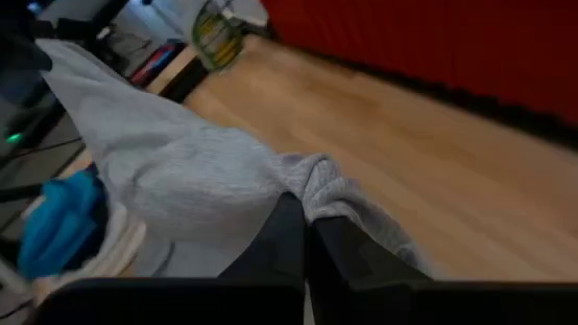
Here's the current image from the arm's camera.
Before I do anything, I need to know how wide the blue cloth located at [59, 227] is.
About 10.4 centimetres.
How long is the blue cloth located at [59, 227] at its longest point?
About 19.4 centimetres.
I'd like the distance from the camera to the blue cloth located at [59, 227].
About 54.9 centimetres.
